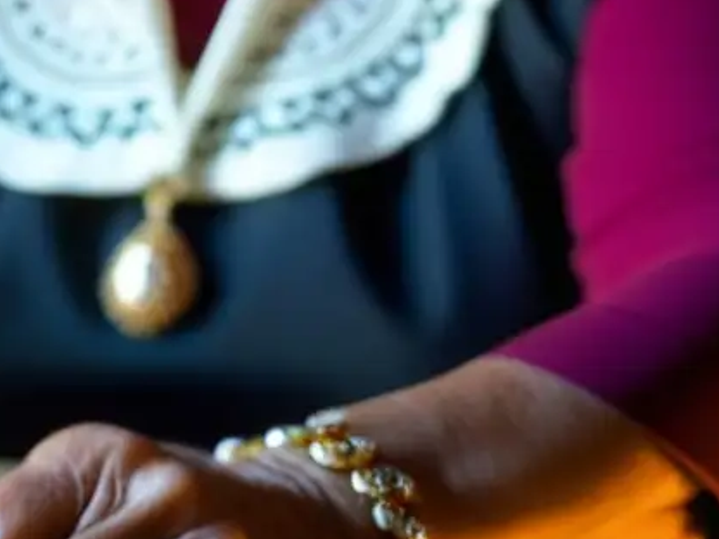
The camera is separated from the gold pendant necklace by 40.0 inches.
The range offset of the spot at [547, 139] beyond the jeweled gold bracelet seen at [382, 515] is 7.0 inches.
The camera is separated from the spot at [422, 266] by 40.4 inches.
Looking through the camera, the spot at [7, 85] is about 41.0 inches away.
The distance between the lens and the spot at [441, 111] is 39.7 inches.
